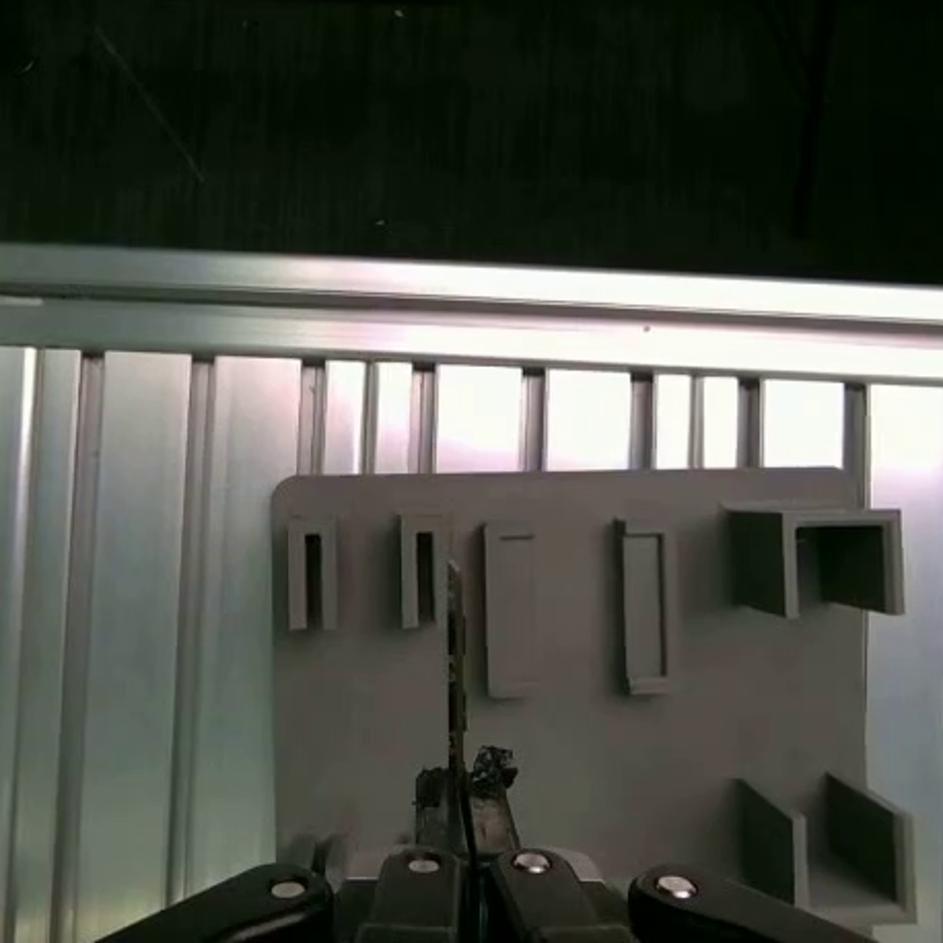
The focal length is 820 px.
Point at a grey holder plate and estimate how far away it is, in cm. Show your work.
Location: (684, 725)
Edge pixels: (277, 704), (864, 696)
Apparent span = √((864 − 277)² + (704 − 696)²) = 587 px
Real span ≈ 20.7 cm
Distance from the camera = focal length × real span / apparent span = 820 × 20.7 / 587 = 28.9 cm
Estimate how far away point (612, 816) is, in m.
0.282
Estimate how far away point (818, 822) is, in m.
0.281
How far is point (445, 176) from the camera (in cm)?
110.5
